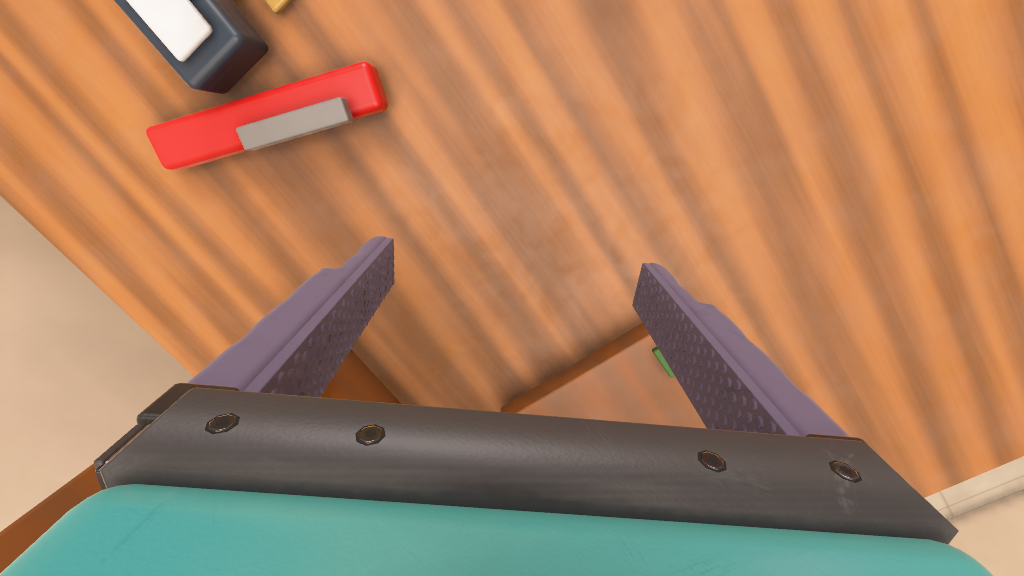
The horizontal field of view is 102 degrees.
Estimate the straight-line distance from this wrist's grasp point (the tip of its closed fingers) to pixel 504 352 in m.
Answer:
0.225

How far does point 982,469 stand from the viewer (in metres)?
0.443

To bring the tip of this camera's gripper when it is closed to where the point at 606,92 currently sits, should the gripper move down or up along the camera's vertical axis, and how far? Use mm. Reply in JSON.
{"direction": "up", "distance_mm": 151}

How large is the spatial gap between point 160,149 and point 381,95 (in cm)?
19.1

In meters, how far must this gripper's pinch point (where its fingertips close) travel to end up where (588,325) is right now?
0.216

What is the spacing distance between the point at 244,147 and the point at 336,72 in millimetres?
94

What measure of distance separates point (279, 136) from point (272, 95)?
3.3cm

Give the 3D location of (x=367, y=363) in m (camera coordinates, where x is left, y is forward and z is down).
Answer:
(0.149, 0.432, 0.078)

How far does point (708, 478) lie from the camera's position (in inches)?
2.71

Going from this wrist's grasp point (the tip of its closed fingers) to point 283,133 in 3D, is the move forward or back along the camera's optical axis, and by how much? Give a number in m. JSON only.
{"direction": "forward", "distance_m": 0.118}

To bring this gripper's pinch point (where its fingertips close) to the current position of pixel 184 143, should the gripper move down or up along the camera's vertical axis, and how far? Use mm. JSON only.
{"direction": "up", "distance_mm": 111}

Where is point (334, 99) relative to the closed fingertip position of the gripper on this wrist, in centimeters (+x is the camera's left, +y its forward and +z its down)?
(13.7, 10.8, -13.5)

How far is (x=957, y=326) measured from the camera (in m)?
0.392

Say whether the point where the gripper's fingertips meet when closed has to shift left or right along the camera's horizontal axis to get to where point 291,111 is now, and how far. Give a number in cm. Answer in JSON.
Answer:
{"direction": "left", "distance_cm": 17.2}

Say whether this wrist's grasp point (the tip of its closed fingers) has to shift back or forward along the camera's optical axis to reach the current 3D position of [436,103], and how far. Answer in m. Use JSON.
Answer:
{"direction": "forward", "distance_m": 0.139}

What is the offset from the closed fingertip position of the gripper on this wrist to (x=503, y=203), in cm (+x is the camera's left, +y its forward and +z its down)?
(1.0, 16.4, -6.8)

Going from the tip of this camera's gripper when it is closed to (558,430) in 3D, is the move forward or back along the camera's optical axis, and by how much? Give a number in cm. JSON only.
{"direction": "back", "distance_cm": 13.3}

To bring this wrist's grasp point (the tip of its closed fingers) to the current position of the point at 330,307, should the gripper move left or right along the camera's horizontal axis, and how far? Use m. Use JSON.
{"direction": "left", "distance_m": 0.060}

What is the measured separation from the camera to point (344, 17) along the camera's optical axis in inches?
12.98

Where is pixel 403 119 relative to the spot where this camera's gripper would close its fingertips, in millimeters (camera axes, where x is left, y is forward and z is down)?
(94, 144, -135)
